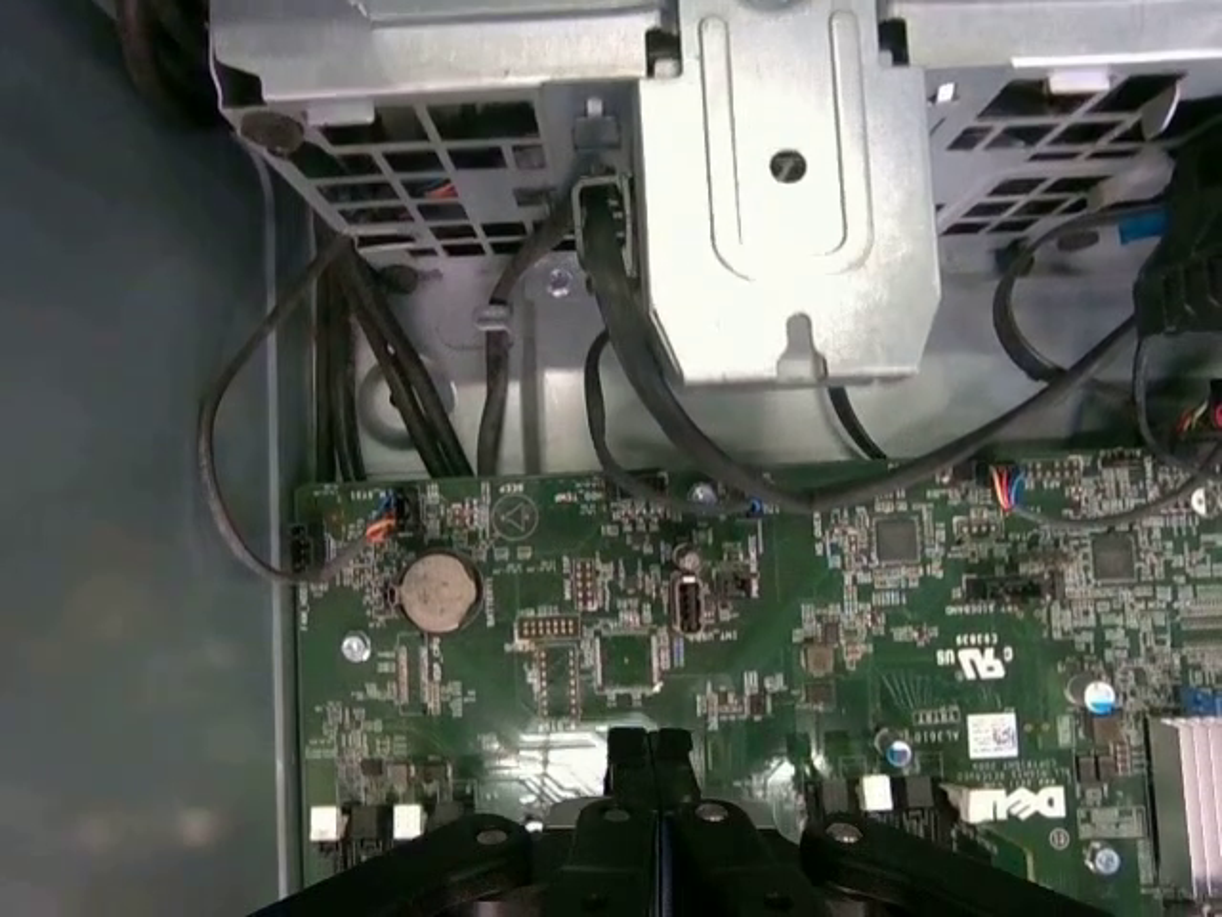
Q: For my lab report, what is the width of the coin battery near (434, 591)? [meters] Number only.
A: 0.021
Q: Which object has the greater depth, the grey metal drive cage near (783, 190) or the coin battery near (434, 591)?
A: coin battery
